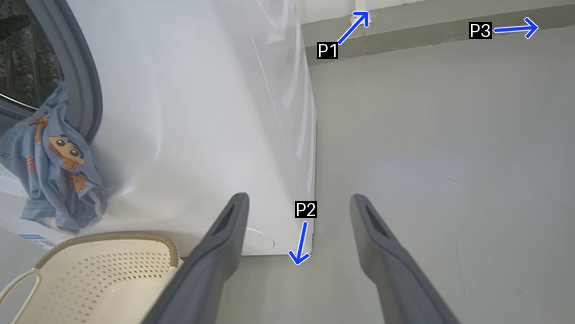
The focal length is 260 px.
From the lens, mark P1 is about 847 mm away.
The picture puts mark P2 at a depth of 447 mm.
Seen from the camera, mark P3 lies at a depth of 694 mm.
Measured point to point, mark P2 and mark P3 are 949 mm apart.
